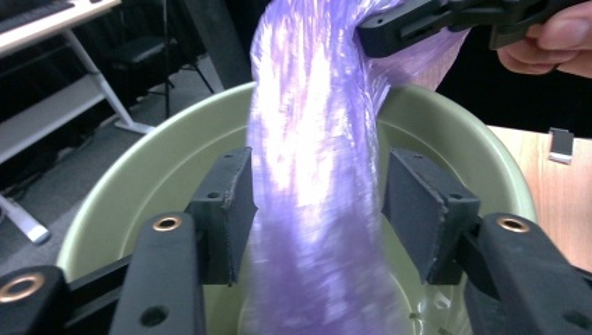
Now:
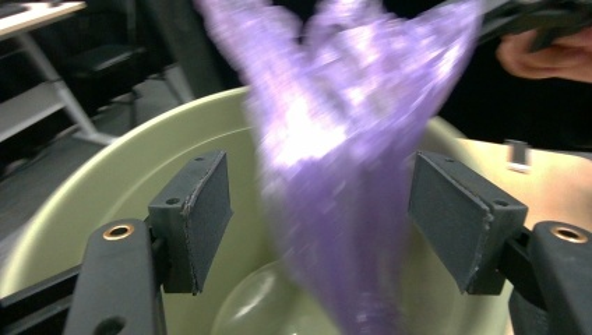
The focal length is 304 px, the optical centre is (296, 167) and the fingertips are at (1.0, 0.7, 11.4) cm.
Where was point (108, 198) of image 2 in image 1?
[146, 184]
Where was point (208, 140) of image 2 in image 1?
[235, 130]
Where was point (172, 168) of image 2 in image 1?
[201, 158]
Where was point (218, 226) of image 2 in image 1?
[248, 220]
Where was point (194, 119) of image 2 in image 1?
[223, 110]
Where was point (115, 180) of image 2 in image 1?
[152, 167]
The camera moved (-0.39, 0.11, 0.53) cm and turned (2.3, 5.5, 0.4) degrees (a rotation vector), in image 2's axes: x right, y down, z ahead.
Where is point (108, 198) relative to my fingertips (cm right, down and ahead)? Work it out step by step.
Match in image 1: (146, 184)
Lens distortion: small
Without the rotation = (146, 184) rotated by (-2.3, -5.5, -0.4) degrees = (107, 199)
Parallax in x = 107 - 108 = -1 px, too small to triangulate
Estimated depth ≈ 18.3 cm
Right of the camera = (x - centre x) × depth / focal length = (108 - 296) × 18.3 / 304 = -11.3 cm
Down from the camera = (y - centre y) × depth / focal length = (198 - 167) × 18.3 / 304 = 1.9 cm
From the fingertips = (right, down, depth) - fingertips = (-11.3, 1.9, 18.3) - (1.0, 0.7, 11.4) = (-12.3, 1.2, 6.9) cm
Between the fingers? no
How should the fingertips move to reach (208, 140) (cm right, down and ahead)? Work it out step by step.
Match in image 1: (235, 130)
Lens distortion: small
Without the rotation = (235, 130) rotated by (-2.3, -5.5, -0.4) degrees = (204, 142)
Parallax in x = 204 - 208 = -4 px, too small to triangulate
Estimated depth ≈ 23.1 cm
Right of the camera = (x - centre x) × depth / focal length = (208 - 296) × 23.1 / 304 = -6.7 cm
Down from the camera = (y - centre y) × depth / focal length = (140 - 167) × 23.1 / 304 = -2.1 cm
From the fingertips = (right, down, depth) - fingertips = (-6.7, -2.1, 23.1) - (1.0, 0.7, 11.4) = (-7.7, -2.8, 11.7) cm
Between the fingers? no
